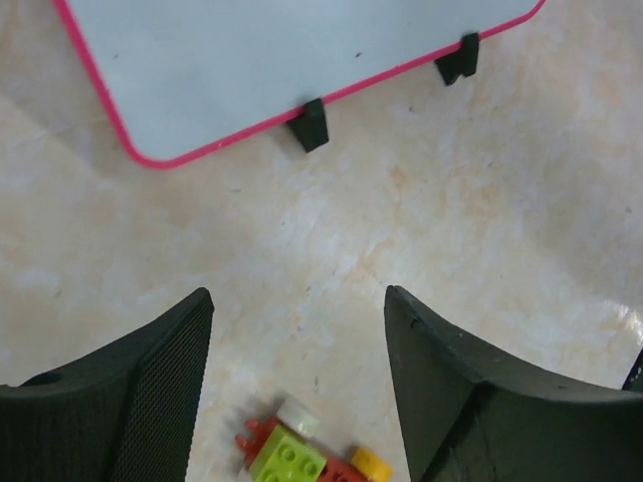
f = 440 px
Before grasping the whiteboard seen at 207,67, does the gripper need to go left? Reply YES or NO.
YES
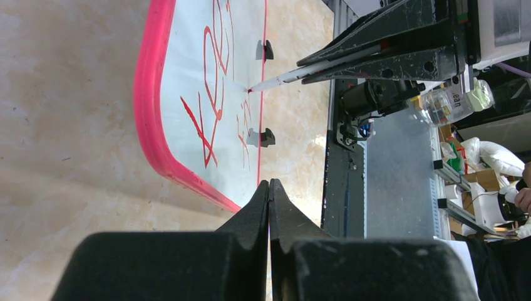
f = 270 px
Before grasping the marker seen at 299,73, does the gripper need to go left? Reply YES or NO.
NO
